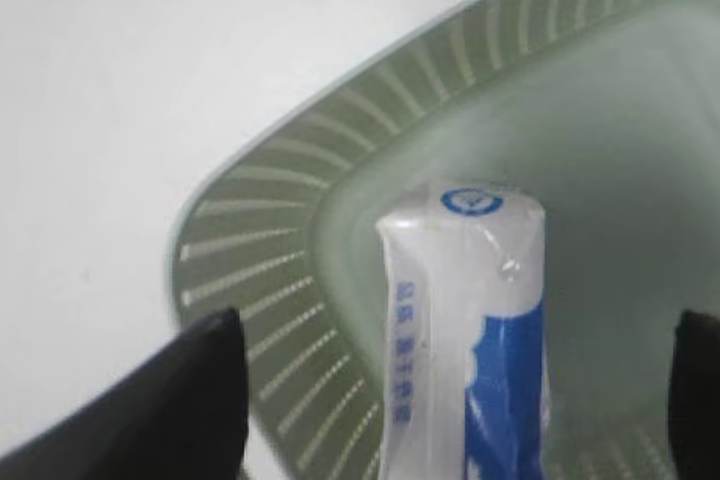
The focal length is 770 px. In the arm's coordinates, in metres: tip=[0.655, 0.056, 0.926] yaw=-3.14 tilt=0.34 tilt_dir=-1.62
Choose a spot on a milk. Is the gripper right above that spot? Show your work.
Milk: at (462, 344)
Going straight down, the gripper lands at: (450, 307)
Offset right in the picture ~ 0.003 m
Offset up in the picture ~ -0.009 m
Picture right, in the arm's axes = (cos(yaw), sin(yaw)) = (cos(-3.14), sin(-3.14)) = (-1.000, -0.002)
Picture up, in the arm's axes = (-sin(yaw), cos(yaw)) = (0.002, -1.000)
Move = offset right * picture right + offset up * picture up = 0.003 * (-1.000, -0.002) + (-0.009) * (0.002, -1.000) = (-0.003, 0.009) m
Target = tip + move = (0.655, 0.056) + (-0.003, 0.009) = (0.652, 0.065) m
Length of the move = sqrt((-0.003)**2 + 0.009**2) = 0.009 m
Lined up (within 0.02 m)? 0.009 < 0.02, so yes
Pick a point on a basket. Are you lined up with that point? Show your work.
Basket: at (692, 0)
Going straight down, the gripper lands at: (450, 307)
Offset right in the picture ~ 0.085 m
Offset up in the picture ~ 0.088 m
Picture right, in the arm's axes = (cos(yaw), sin(yaw)) = (cos(-3.14), sin(-3.14)) = (-1.000, -0.002)
Picture up, in the arm's axes = (-sin(yaw), cos(yaw)) = (0.002, -1.000)
Move = offset right * picture right + offset up * picture up = 0.085 * (-1.000, -0.002) + 0.088 * (0.002, -1.000) = (-0.085, -0.088) m
Target = tip + move = (0.655, 0.056) + (-0.085, -0.088) = (0.570, -0.032) m
Length of the move = sqrt((-0.085)**2 + (-0.088)**2) = 0.122 m
Lined up (within 0.02 m)? 0.122 >= 0.02, so no
